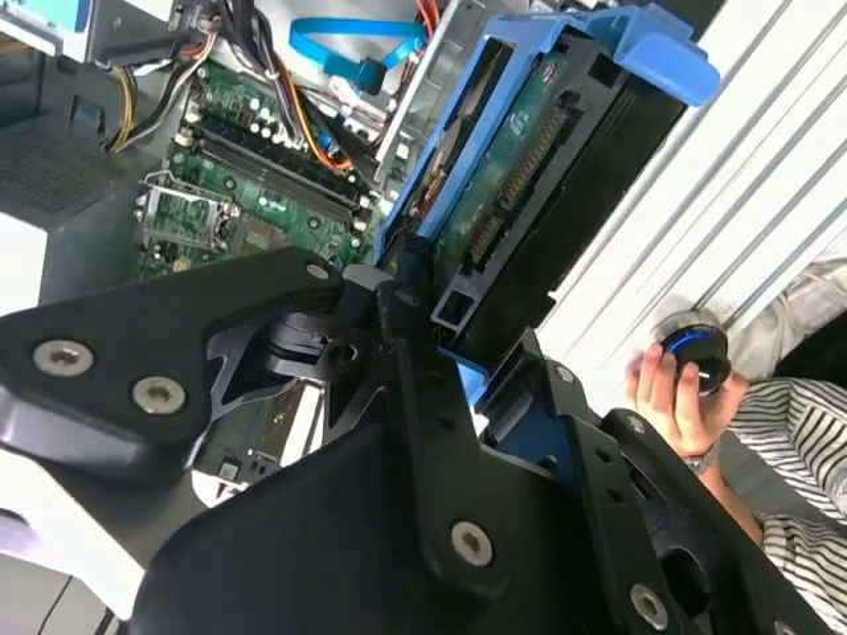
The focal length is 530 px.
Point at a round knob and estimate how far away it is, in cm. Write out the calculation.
Position in the image: (692, 336)
Edges: (676, 314), (722, 383)
Size in pixels = sqrt((722 - 676)^2 + (383 - 314)^2) = 83 px
Real size ≈ 7.5 cm
Distance from the camera = focal length * real size / size in pixels = 530 * 7.5 / 83 = 47.9 cm
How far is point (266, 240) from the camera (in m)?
0.458
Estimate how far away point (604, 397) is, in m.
0.560
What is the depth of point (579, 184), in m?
0.110
